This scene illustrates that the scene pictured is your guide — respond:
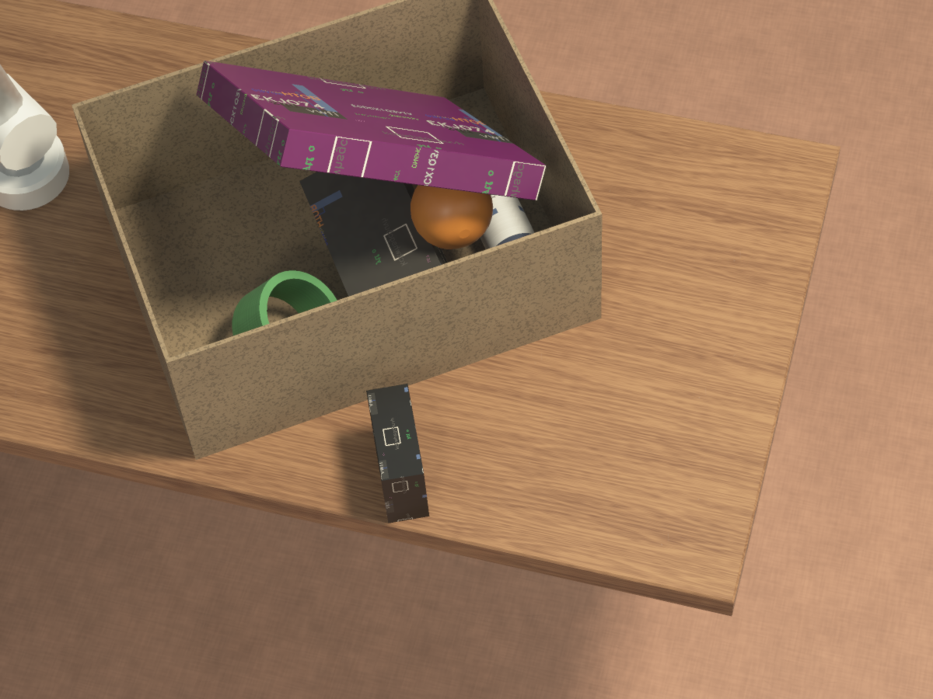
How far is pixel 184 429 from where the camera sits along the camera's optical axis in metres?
2.112

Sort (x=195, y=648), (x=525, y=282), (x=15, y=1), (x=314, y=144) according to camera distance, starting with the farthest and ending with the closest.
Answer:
1. (x=195, y=648)
2. (x=15, y=1)
3. (x=525, y=282)
4. (x=314, y=144)

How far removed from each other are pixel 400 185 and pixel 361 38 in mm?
149

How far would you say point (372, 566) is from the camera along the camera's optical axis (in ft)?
9.368

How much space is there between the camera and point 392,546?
286.9 centimetres

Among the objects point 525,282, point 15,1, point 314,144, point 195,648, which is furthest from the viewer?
point 195,648

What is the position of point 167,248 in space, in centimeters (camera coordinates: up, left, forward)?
(9.7, 28.8, 221.6)

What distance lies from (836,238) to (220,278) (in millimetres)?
1153

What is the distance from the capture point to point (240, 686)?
9.116 ft

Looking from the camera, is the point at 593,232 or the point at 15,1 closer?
the point at 593,232

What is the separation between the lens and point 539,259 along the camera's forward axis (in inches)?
80.02

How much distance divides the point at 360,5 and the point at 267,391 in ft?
4.589

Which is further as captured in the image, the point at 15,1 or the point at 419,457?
the point at 15,1

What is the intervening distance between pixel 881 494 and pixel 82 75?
115.3cm

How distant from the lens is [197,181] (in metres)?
2.254

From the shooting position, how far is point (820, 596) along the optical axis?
280.5 centimetres

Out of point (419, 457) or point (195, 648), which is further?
point (195, 648)

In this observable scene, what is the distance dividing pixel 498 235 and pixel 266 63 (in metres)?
0.271

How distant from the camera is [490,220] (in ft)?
7.090

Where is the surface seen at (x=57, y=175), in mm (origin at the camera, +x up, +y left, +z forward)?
(170, 398, 2237)

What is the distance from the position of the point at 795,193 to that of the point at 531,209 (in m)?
0.256

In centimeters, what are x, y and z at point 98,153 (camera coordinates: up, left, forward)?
(18.5, 34.7, 216.5)

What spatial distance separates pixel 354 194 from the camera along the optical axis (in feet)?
7.052
